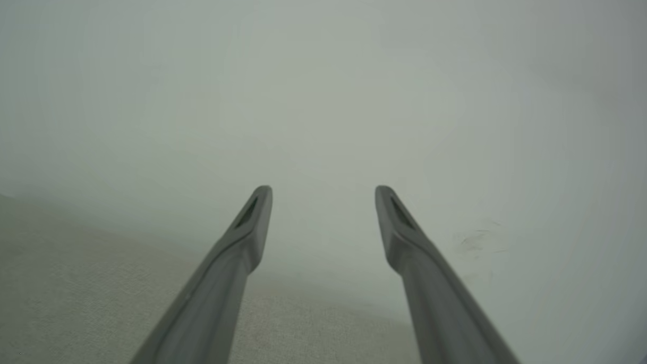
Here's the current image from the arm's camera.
Which is closest to the camera between the spot at pixel column 146, row 44 and the spot at pixel column 562, row 48?
1. the spot at pixel column 562, row 48 2. the spot at pixel column 146, row 44
Answer: 1
Q: distance between the spot at pixel column 383, row 110 and the spot at pixel column 373, row 132?
1. 43 millimetres 2. 72 millimetres
Answer: 1
Which is farther away in this picture, the spot at pixel column 74, row 291 or the spot at pixel column 582, row 301?
1. the spot at pixel column 74, row 291 2. the spot at pixel column 582, row 301
Answer: 2
